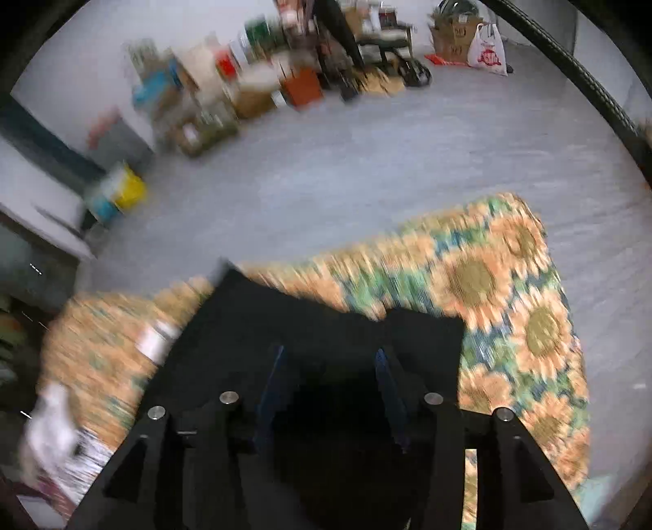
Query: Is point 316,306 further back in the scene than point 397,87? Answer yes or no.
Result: no
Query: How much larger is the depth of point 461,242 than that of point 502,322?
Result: 0.036 m
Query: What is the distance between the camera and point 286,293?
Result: 0.235 m
